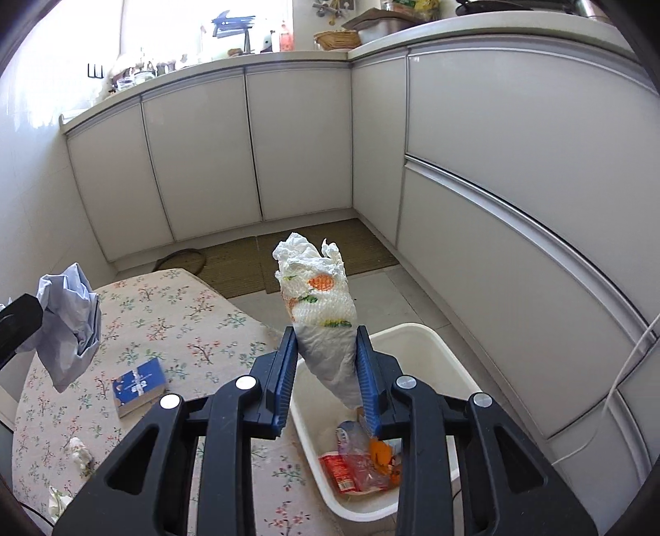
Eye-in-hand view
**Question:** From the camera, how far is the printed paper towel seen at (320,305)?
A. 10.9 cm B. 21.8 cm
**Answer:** A

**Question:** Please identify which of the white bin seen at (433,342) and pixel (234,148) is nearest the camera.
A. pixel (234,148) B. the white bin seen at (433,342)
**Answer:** B

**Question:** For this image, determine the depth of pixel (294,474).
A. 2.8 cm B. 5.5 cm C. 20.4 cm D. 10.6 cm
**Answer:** C

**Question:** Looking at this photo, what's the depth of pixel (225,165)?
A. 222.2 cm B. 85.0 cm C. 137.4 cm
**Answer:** B

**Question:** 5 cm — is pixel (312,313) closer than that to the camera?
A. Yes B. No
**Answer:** B

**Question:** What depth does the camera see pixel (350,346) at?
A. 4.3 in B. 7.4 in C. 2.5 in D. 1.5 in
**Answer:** A

